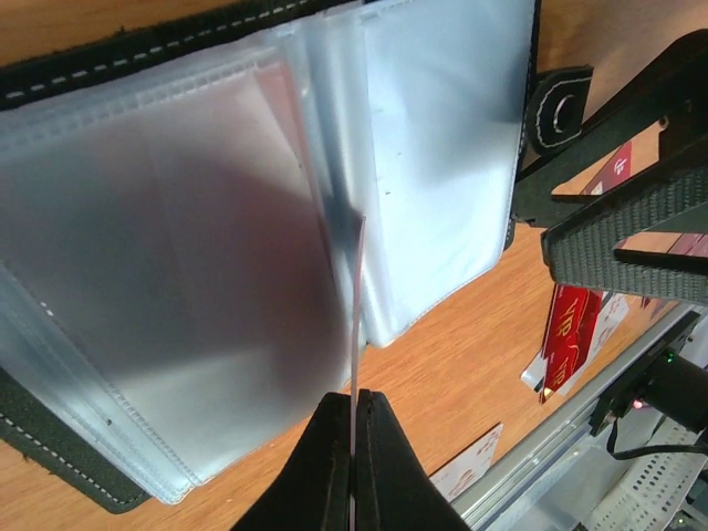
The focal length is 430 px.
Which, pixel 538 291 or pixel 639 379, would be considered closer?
pixel 538 291

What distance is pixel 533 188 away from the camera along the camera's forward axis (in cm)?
14.4

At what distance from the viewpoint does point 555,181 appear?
144mm

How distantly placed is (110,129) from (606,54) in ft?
0.540

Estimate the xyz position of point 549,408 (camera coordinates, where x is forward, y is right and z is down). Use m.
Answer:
(0.335, 0.155, 0.114)

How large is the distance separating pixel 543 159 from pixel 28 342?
0.476 ft

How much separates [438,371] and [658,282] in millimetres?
101

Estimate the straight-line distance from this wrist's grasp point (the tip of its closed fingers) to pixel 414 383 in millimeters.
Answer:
93

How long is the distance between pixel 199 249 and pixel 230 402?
0.047 metres

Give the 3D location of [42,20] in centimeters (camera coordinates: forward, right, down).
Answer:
(6.3, -4.5, -3.5)

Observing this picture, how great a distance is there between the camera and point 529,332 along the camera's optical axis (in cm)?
23.4

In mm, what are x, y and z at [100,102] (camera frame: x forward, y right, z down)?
(70, -41, -26)

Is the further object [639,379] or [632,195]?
[639,379]

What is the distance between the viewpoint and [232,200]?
3.45 inches

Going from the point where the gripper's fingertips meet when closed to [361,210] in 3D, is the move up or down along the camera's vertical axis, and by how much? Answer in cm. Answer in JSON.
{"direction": "up", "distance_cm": 4.6}

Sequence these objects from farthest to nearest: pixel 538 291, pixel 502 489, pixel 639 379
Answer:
pixel 639 379, pixel 502 489, pixel 538 291

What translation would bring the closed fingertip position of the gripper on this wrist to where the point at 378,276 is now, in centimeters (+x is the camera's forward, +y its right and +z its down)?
(2.5, 0.7, -3.0)

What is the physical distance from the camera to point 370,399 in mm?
87

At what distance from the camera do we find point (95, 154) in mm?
72

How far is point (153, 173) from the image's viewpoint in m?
0.078

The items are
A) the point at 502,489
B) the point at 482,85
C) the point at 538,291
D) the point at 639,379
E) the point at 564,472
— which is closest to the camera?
the point at 482,85

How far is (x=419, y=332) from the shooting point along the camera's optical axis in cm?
16.6

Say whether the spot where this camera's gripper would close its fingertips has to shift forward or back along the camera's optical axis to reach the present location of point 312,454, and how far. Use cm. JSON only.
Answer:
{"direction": "back", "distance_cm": 3.0}

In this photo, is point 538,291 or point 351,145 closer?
point 351,145

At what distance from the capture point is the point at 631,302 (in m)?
0.331

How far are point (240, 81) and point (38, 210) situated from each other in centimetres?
4.1
